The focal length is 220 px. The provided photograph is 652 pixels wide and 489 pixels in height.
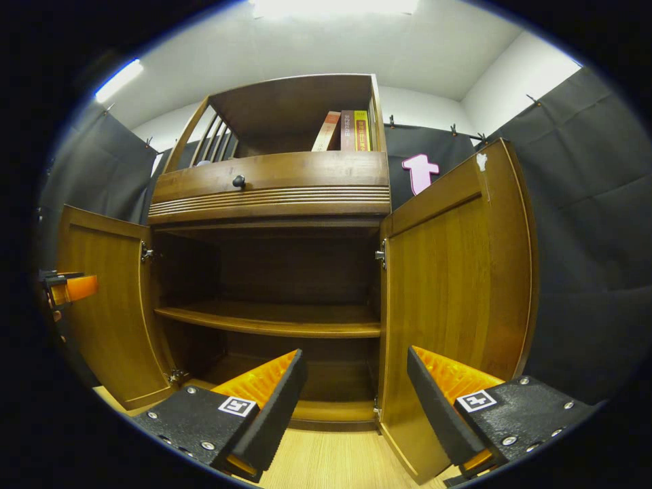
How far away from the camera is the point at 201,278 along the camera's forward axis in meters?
0.67

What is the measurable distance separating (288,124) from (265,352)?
3.594ft

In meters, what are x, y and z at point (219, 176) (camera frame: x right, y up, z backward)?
(-0.247, 0.175, -0.433)

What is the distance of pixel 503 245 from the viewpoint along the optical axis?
0.354ft

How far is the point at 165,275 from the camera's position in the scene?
487mm

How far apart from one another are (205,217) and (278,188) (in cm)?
17.5

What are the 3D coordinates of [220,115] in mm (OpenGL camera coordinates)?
(-467, 616, -692)

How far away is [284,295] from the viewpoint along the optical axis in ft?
2.50

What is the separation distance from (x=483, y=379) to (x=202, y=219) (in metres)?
0.51

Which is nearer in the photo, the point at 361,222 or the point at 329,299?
the point at 361,222

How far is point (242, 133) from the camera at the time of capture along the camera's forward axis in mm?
869

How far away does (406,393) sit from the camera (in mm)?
251

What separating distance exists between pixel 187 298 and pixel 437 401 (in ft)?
2.35

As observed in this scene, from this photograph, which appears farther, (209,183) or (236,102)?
(236,102)

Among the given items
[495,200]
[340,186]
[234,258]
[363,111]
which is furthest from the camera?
[234,258]

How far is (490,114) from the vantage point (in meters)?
1.22

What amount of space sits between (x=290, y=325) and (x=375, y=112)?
2.146 feet

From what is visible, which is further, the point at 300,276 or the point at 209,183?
the point at 300,276

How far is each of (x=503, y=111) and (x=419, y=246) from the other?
2029 millimetres

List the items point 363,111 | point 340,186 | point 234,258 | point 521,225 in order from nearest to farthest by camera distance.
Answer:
point 521,225 < point 340,186 < point 363,111 < point 234,258

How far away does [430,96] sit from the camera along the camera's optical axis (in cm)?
162.2

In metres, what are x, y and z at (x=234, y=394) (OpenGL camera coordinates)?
(-0.050, -0.085, -0.078)

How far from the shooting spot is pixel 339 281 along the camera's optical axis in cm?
76.6
